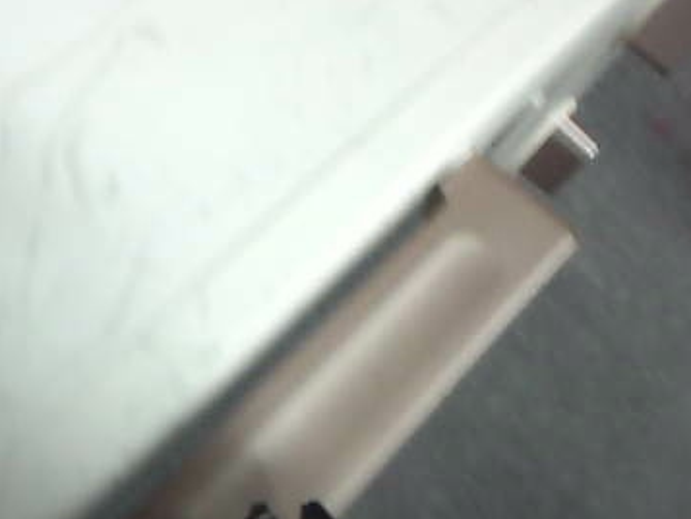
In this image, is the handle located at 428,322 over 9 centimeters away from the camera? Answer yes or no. yes
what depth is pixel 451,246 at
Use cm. about 16.4 centimeters
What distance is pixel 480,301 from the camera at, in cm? about 16.0 centimeters
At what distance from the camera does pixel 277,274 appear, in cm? about 13.9 centimeters
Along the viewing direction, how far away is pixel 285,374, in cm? about 14.6 centimeters
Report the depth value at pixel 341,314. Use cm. about 15.4 centimeters
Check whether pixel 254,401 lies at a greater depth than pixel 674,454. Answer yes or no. no
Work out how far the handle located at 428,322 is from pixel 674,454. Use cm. about 26.7 centimeters
